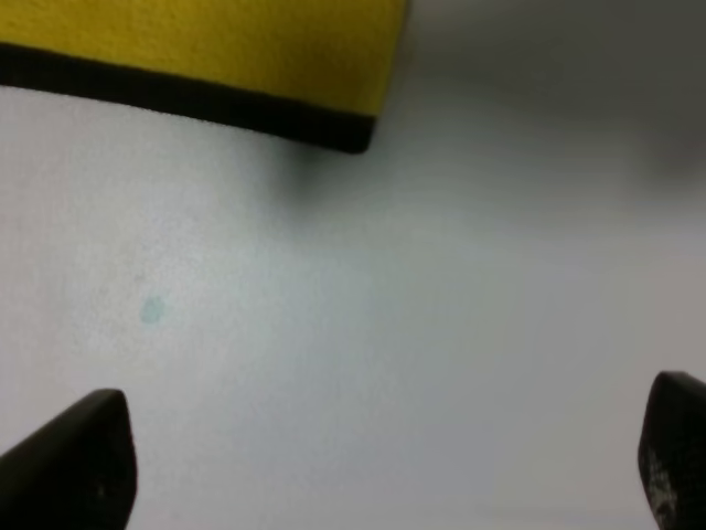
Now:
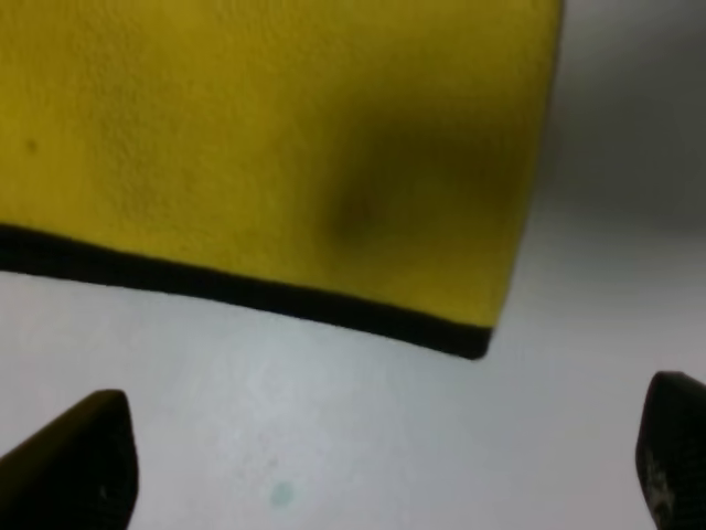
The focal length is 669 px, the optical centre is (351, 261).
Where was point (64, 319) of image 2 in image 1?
out of view
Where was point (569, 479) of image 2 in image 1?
[464, 305]
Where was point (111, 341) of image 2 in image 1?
out of view
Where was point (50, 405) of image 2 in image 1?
out of view
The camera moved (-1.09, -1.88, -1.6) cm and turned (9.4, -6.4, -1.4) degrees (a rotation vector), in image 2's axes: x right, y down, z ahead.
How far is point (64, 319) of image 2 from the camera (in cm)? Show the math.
Same point in image 1: out of view, so can't triangulate
Depth by eye ≈ 20.7 cm
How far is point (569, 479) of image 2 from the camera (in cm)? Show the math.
Same point in image 1: (464, 305)
Lens distortion: small
With the camera's turn undone = (464, 305) rotated by (-9.4, 6.4, 1.4) degrees = (544, 424)
Parallax in y = 424 - 479 = -55 px
Pixels from centre = 424 - 261 = 163 px
Depth = (focal length · move down - pixels from centre · move ahead) / parallax = (669 · (-1.88) - 163 · (-1.6)) / (-55) = (-1257.72 - (-260.8)) / (-55) = -996.92 / (-55) = 18.1 cm
